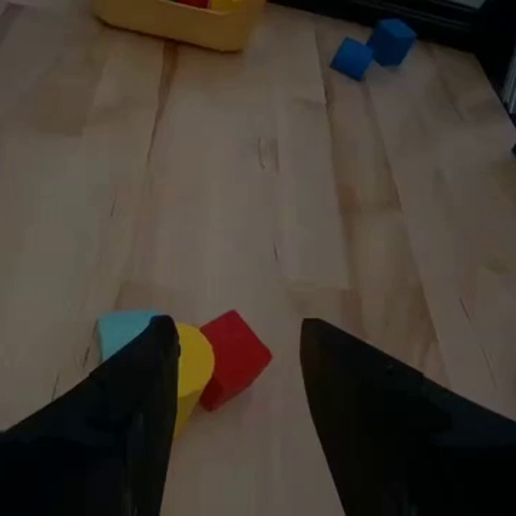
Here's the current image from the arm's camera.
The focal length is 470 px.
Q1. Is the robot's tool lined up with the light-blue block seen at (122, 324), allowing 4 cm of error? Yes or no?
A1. no

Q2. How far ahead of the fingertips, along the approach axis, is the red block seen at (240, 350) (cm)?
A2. 8.1 cm

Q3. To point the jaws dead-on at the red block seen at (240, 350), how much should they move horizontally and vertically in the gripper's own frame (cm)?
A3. 0.5 cm right, 5.0 cm down

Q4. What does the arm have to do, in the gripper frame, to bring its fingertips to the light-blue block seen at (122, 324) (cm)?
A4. 4.8 cm left, 4.4 cm down, 9.4 cm forward

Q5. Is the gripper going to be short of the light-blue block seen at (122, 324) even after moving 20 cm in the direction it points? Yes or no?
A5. no

